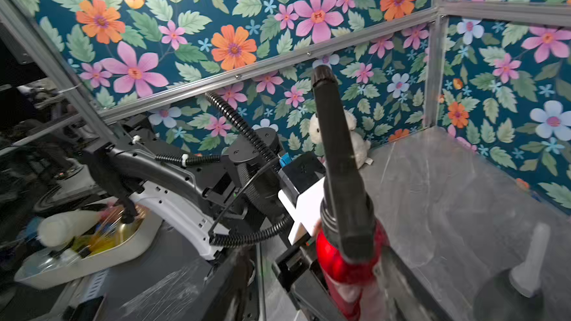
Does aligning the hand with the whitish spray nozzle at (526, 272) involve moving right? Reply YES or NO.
YES

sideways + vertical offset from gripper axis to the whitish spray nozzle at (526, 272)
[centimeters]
Right: 29.6 centimeters, then down: 20.0 centimeters

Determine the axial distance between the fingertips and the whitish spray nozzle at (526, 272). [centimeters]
Approx. 12.6 centimeters

